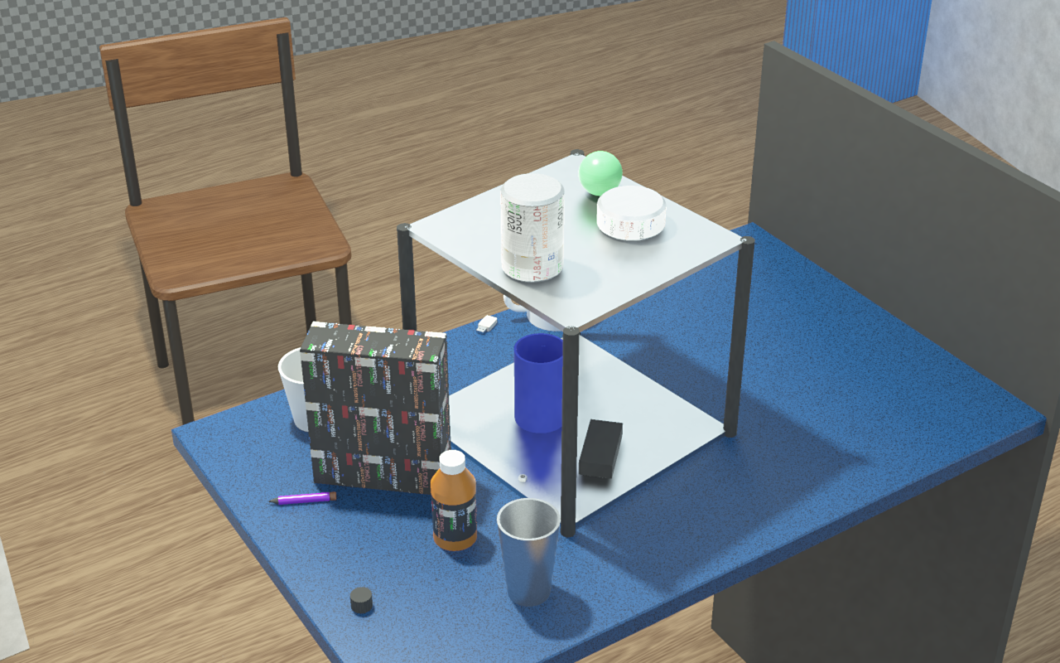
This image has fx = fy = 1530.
**Question:** From the camera, how far is the ball at (599, 172)?
**Answer:** 1.94 meters

**Question:** How much distance separates the camera from the mug at (538, 382)?
**Answer:** 2.00 meters

**Question:** What is the distance between the mug at (538, 382) and the can at (631, 213), measured point to point?
**Answer:** 0.27 meters

**Question:** Let me know the depth of the can at (631, 213).
**Answer:** 1.88 meters

